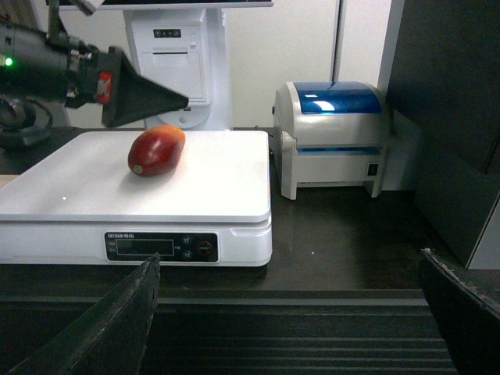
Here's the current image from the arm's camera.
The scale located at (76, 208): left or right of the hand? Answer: Pretty sure it's left.
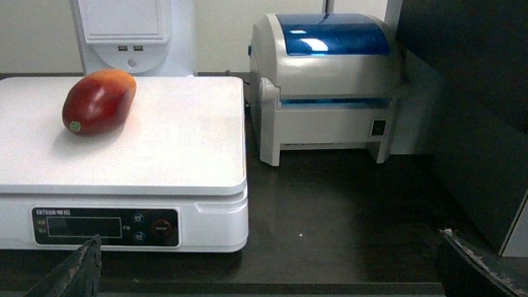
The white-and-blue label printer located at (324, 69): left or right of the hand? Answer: Pretty sure it's right.
